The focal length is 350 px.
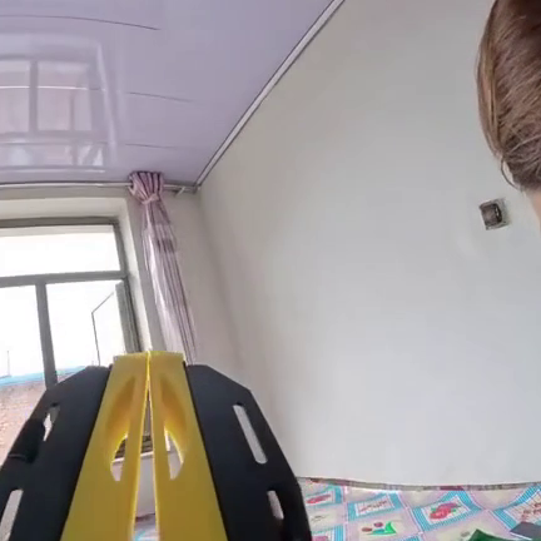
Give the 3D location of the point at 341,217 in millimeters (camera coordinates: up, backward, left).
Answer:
(286, -1934, -381)

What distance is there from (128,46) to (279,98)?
3.243ft

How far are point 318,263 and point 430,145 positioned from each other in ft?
2.820

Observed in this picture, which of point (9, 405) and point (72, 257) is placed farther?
point (72, 257)

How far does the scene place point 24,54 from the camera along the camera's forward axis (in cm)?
138.4

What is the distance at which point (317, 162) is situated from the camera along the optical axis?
2.058 meters

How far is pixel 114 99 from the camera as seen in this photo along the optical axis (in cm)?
191.5

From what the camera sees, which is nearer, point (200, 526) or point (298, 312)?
point (200, 526)

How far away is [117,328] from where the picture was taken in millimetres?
2438

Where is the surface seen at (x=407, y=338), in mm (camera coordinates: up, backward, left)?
(-280, -1618, -648)

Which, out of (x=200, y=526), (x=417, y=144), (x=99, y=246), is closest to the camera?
(x=200, y=526)

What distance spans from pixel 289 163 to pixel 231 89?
0.610 meters

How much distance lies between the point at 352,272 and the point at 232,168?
128.6 cm

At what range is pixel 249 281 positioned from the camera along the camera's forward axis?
247.8 cm

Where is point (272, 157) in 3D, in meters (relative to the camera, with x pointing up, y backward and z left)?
(0.735, -2.331, -0.041)

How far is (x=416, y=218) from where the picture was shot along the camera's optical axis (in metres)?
1.615

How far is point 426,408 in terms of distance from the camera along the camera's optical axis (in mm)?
1498

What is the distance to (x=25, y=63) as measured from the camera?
142.8 centimetres

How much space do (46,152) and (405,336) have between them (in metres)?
2.377

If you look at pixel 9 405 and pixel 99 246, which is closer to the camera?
pixel 9 405

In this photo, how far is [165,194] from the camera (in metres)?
2.820

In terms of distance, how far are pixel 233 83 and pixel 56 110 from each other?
1.087m

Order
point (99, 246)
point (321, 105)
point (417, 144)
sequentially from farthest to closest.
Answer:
point (99, 246) > point (321, 105) > point (417, 144)
